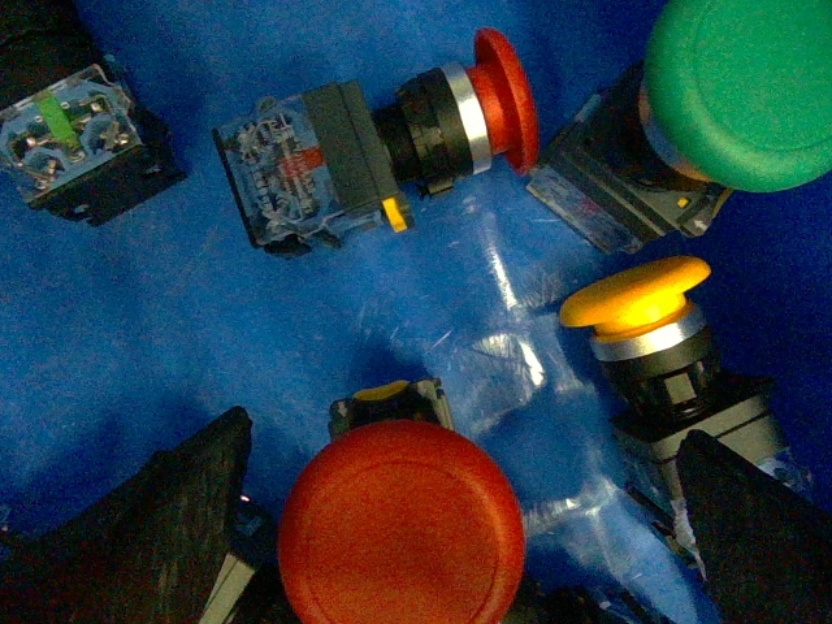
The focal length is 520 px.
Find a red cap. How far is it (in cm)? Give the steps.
Position in the image: (403, 520)
Edges: (281, 521), (521, 521)
Apparent size = 521 - 281 = 240 px
Actual size ≈ 3.6 cm
Depth = focal length · actual size / apparent size = 520 · 3.6 / 240 = 7.8 cm
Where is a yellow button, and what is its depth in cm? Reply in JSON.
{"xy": [640, 299], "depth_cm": 12.0}
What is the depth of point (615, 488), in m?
0.15
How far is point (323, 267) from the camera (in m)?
0.15
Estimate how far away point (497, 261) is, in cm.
15.3
